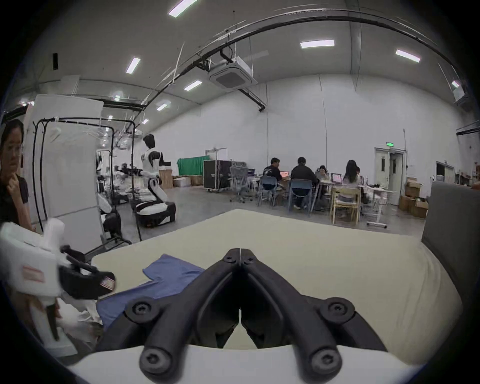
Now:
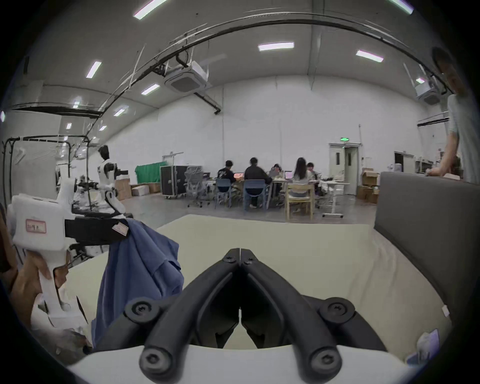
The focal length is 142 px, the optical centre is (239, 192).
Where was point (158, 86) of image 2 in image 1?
[201, 83]
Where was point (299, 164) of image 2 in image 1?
[349, 166]
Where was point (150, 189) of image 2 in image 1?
[191, 181]
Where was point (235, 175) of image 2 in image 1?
[281, 174]
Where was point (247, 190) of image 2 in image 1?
[294, 189]
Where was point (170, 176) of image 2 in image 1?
[213, 170]
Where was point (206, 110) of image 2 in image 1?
[251, 107]
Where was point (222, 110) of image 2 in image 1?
[266, 108]
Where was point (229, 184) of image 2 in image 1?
[275, 182]
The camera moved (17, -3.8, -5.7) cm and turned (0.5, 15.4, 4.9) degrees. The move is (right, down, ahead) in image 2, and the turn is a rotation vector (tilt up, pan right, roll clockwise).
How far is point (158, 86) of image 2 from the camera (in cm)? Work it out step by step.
In image 1: (201, 83)
Lens distortion: too large to triangulate
Depth ~ 497.6 cm
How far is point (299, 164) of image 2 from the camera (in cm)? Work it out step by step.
In image 1: (349, 166)
Lens distortion: too large to triangulate
Depth ~ 267.5 cm
